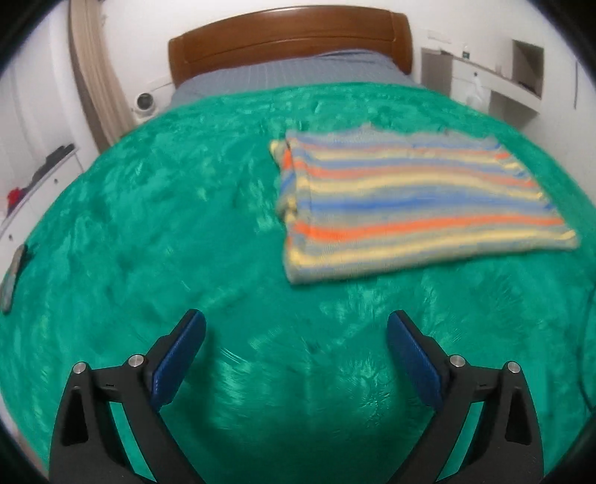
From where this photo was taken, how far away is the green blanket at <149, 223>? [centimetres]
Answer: I'd estimate 20.5 centimetres.
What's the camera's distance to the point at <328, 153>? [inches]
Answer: Approximately 10.0 inches.
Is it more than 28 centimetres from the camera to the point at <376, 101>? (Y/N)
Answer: Y
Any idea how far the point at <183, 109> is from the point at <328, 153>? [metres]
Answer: roughly 0.869 metres
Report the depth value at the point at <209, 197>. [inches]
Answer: I'd estimate 8.6 inches.
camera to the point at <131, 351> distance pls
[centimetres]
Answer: 11.4 centimetres or so.
